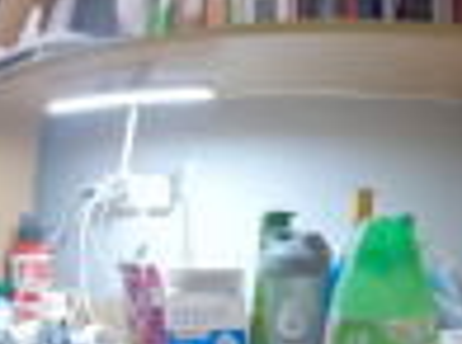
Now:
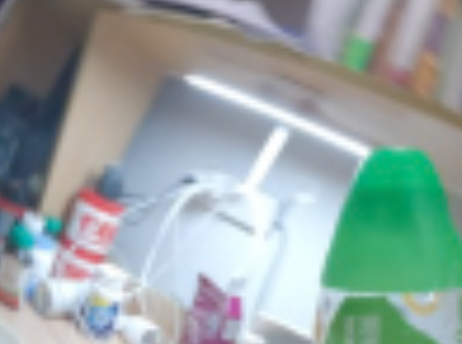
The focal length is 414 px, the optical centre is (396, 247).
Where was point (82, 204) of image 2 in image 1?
[15, 257]
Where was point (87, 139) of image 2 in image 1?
out of view
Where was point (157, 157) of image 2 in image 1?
[62, 190]
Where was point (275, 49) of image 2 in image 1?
[94, 50]
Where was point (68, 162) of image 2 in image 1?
out of view
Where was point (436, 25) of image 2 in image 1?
out of view
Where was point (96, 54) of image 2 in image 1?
out of view
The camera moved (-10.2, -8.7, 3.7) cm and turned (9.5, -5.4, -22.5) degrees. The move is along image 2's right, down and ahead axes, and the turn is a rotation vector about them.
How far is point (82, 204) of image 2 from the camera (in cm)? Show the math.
Same point in image 1: (15, 257)
Lens distortion: too large to triangulate
Depth by eye ≈ 53.8 cm
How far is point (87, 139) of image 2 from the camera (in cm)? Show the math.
Same point in image 1: out of view, so can't triangulate
Depth by eye ≈ 54.7 cm
